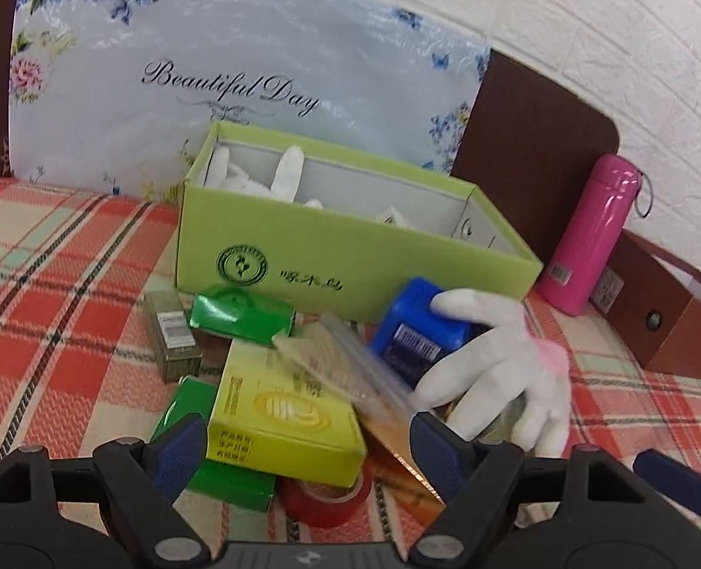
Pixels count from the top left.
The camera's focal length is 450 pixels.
[INFO] the open light-green box at column 349, row 260 depth value: 31.2 centimeters.
[INFO] the blue box at column 418, row 331 camera depth: 28.4 centimeters.
[INFO] the brown box at column 683, row 319 z distance from camera: 40.4 centimeters.
[INFO] the white glove at column 500, row 367 camera range: 26.8 centimeters.
[INFO] the yellow-green carton at column 285, row 416 camera distance: 18.0 centimeters.
[INFO] depth order the floral board at column 242, row 82 vs the red tape roll at column 326, row 498 - farther: The floral board.
